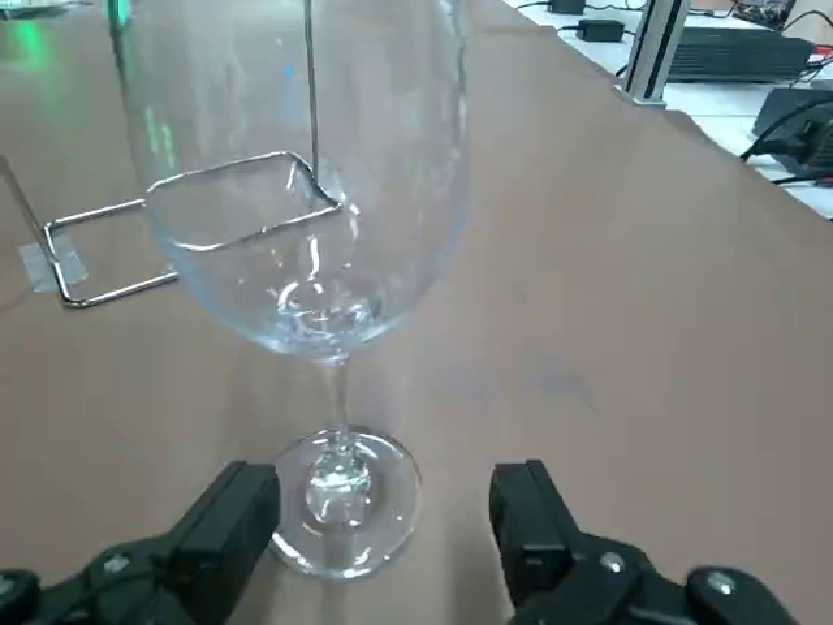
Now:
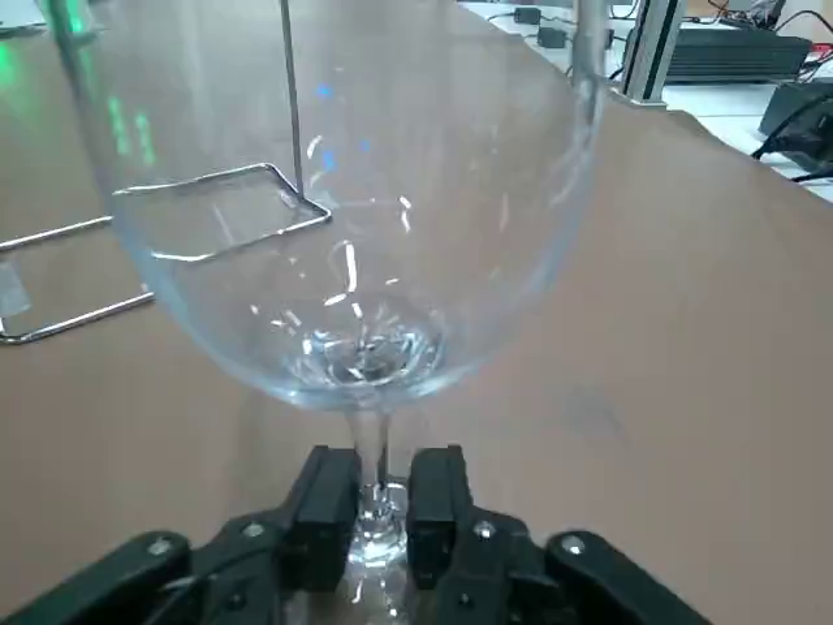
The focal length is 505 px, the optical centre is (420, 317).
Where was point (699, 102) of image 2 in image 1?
[700, 101]
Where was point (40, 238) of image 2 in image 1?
[91, 216]
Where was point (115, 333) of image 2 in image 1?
[161, 301]
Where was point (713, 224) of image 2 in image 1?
[694, 221]
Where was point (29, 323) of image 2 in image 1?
[87, 291]
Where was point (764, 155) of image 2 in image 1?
[752, 157]
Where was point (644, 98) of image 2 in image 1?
[645, 96]
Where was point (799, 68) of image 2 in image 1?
[801, 69]
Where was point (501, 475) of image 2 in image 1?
[486, 427]
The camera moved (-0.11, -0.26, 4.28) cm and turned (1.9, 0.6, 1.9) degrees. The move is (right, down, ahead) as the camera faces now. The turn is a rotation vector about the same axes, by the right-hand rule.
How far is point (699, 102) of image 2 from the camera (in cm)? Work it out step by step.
In image 1: (700, 101)
Lens distortion: small
Corrected for the turn = (700, 101) rotated by (-1.9, -0.6, -1.9) degrees = (682, 113)
Disparity in x = 682 − 699 = -17 px
Pixels from centre = 682 − 420 = 262 px
Depth = (focal length × move right − pixels from centre × move ahead) ÷ disparity = (505 × (-0.11) − 262 × 4.28) ÷ (-17) = (-55.55 − 1121.36) ÷ (-17) = -1176.91 ÷ (-17) = 69.2 cm
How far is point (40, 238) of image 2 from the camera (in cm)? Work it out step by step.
In image 1: (91, 216)
Lens distortion: small
Corrected for the turn = (91, 216) rotated by (-1.9, -0.6, -1.9) degrees = (82, 244)
Disparity in x = 82 − 40 = 42 px
Pixels from centre = 82 − 420 = -338 px
Depth = (focal length × move right − pixels from centre × move ahead) ÷ disparity = (505 × (-0.11) − (-338) × 4.28) ÷ 42 = (-55.55 − (-1446.64)) ÷ 42 = 1391.09 ÷ 42 = 33.1 cm
